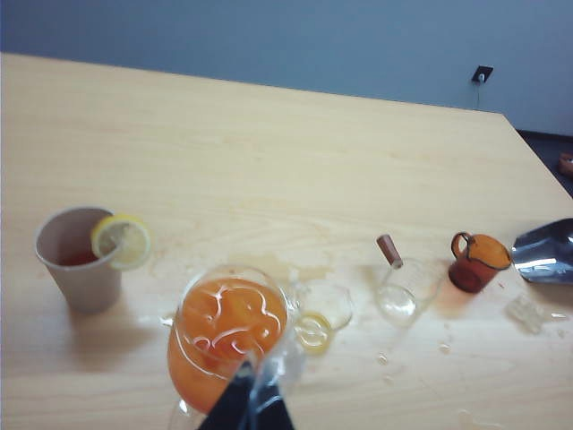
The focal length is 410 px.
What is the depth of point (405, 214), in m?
0.638
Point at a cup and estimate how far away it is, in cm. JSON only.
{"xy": [88, 282], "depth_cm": 37.3}
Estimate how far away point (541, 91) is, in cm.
234.6
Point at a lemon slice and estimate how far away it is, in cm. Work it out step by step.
Location: (122, 230)
Edges: (116, 214), (125, 269)
Size in the image = sqrt((125 - 116)^2 + (269 - 214)^2) = 56 px
Actual size: about 5.1 cm
Distance from the camera = focal length * actual size / size in the image = 410 * 5.1 / 56 = 37.3 cm
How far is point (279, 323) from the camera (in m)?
0.259
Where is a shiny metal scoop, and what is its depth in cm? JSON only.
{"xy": [542, 253], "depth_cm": 61.9}
